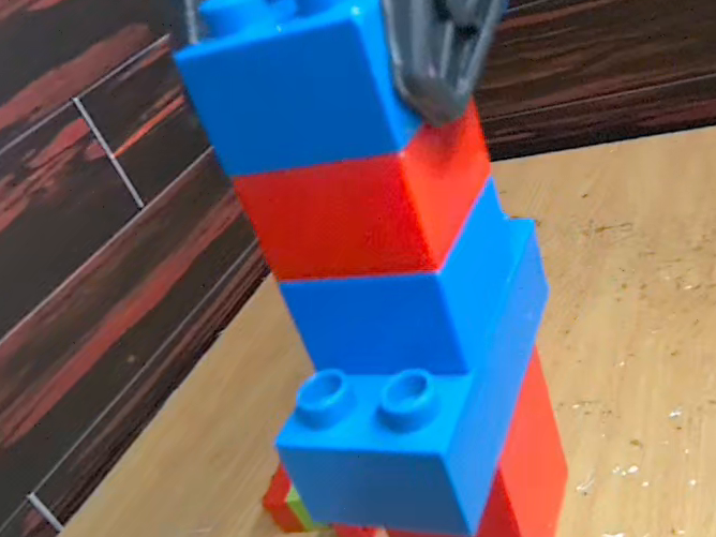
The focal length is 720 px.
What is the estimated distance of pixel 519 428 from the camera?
13.6 centimetres

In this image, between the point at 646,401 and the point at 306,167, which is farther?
the point at 646,401

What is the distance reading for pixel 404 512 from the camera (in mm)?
119

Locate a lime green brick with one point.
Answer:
[309,521]

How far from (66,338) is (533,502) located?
0.593 metres

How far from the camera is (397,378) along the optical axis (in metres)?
0.116

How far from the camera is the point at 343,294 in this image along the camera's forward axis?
11.7 centimetres

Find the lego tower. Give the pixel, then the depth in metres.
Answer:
(391, 284), 0.112 metres

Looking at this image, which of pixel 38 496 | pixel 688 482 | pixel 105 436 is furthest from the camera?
pixel 105 436

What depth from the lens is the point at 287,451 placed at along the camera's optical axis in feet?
0.401

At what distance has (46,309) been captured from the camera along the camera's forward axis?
0.648m

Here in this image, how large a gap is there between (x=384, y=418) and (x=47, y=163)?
0.612 m

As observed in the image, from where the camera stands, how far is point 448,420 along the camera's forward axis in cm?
11.1

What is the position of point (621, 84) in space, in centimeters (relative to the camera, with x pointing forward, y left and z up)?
(72.0, -27.8, 18.0)

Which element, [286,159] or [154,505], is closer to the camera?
[286,159]

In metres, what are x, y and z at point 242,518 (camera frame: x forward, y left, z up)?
(0.543, 0.079, -0.170)

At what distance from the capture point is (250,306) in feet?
2.611

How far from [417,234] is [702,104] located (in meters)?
0.696

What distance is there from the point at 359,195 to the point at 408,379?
0.030 metres
